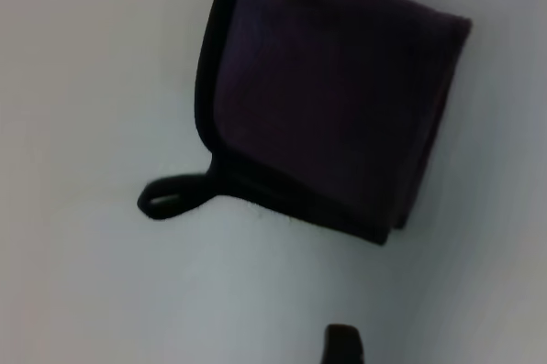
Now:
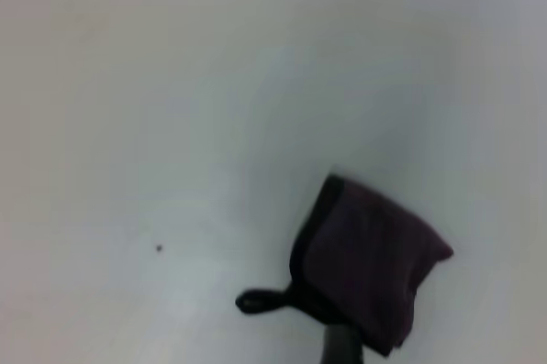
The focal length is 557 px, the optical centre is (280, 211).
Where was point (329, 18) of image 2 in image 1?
out of view
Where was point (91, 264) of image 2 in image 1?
out of view
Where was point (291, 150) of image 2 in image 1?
out of view
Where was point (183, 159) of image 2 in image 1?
out of view
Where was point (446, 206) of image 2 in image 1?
out of view
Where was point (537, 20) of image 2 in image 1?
out of view
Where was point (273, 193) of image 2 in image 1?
out of view
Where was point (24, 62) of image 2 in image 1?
out of view
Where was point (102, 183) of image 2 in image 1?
out of view
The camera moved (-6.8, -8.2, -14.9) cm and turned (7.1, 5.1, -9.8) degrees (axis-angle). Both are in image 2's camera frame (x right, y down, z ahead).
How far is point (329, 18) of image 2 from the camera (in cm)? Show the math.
Same point in image 1: out of view, so can't triangulate
Depth ≈ 41.5 cm
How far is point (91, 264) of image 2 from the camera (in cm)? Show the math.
Same point in image 1: out of view, so can't triangulate
Depth ≈ 42.0 cm
